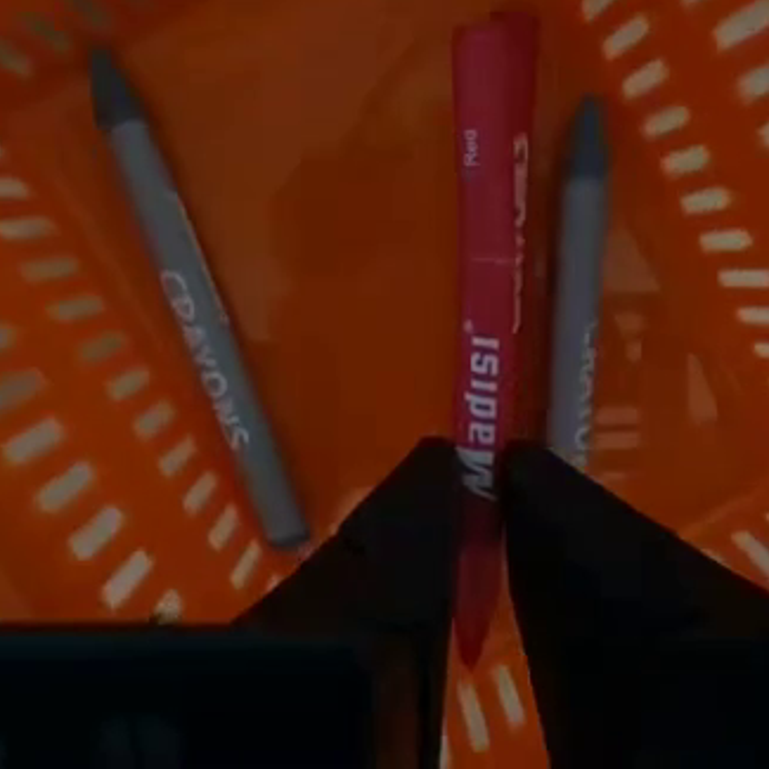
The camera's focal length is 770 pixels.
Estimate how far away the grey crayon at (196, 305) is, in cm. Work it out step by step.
Physical size ≈ 8.6 cm
Edges: (96, 52), (293, 547)
Size in the image = √((293 − 96)² + (547 − 52)²) = 533 px
Distance from the camera = focal length × physical size ÷ size in the image = 770 × 8.6 ÷ 533 = 12.4 cm
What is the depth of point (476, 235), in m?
0.10
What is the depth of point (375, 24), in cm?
12.3
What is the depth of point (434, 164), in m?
0.13
